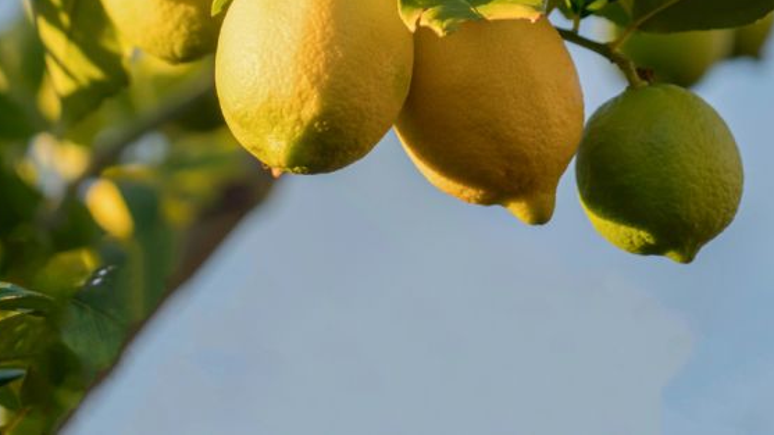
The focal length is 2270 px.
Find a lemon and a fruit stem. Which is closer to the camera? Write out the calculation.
Lemon: at (313, 64), depth ≈ 72.6 cm
Fruit stem: at (605, 53), depth ≈ 82.4 cm
Comparison: 72.6 < 82.4
Answer: lemon
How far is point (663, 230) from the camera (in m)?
0.791
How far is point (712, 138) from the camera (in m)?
0.798
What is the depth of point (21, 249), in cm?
106.5
